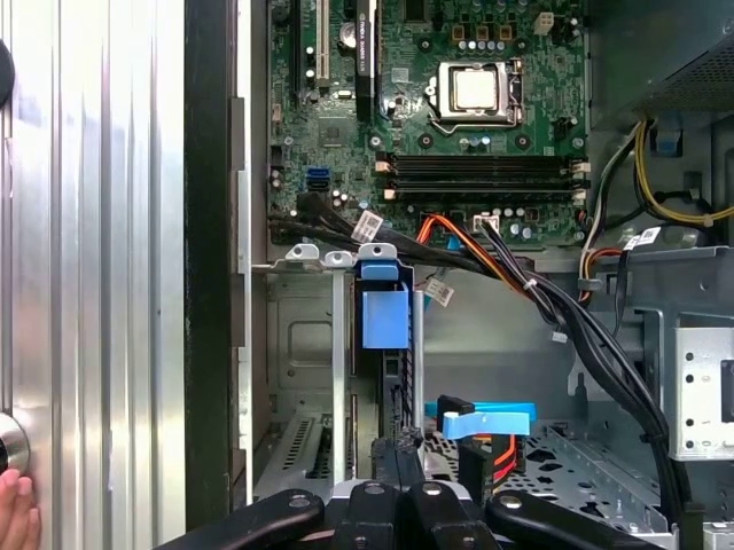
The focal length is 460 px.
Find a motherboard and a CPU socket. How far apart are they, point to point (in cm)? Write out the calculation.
Motherboard: at (416, 108), depth ≈ 34.8 cm
CPU socket: at (475, 94), depth ≈ 34.4 cm
Offset in the image plane ≈ 4.5 cm
Depth offset = 34.8 - 34.4 = 0.4 cm
Total distance = √(offset in the image plane² + depth offset²) = √(4.5² + 0.4²) = 4.5 cm
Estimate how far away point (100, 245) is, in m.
0.361
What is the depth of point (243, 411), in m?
0.195
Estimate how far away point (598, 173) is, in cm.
35.8
